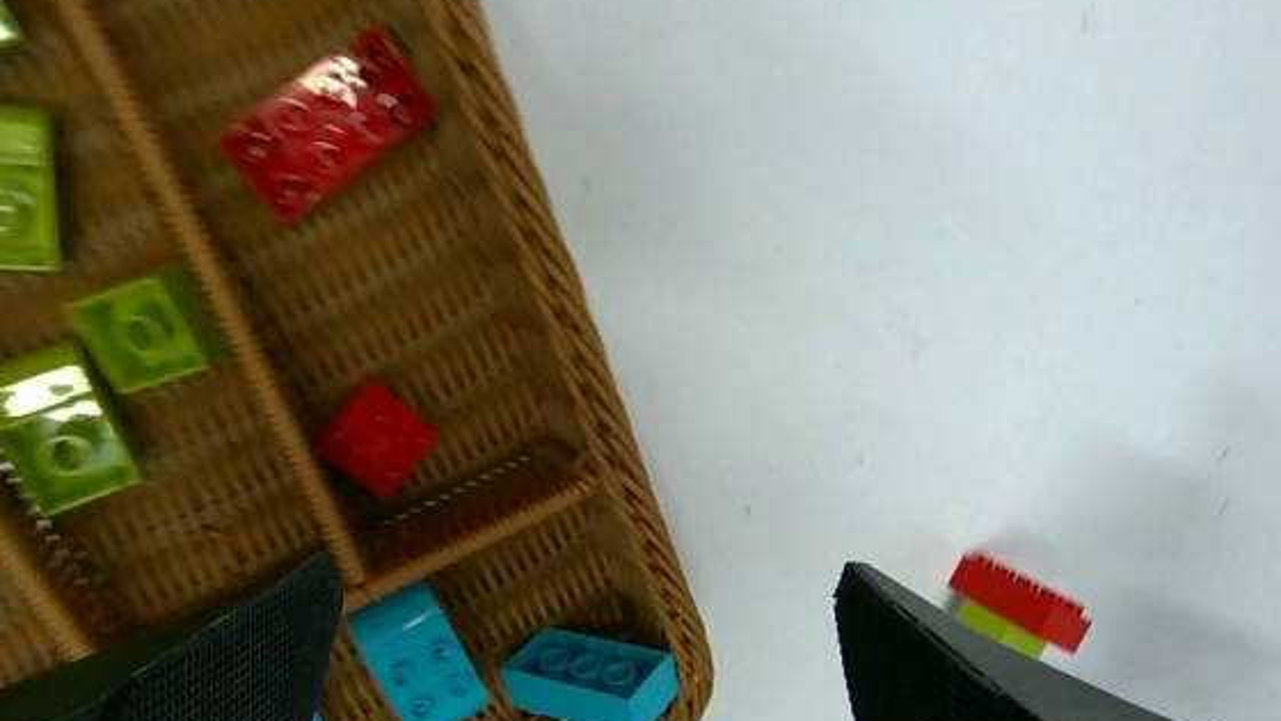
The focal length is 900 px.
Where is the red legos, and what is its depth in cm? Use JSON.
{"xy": [325, 122], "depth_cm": 28.7}
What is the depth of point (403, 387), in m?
0.339
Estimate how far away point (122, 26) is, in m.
0.276
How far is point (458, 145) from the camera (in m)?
0.297
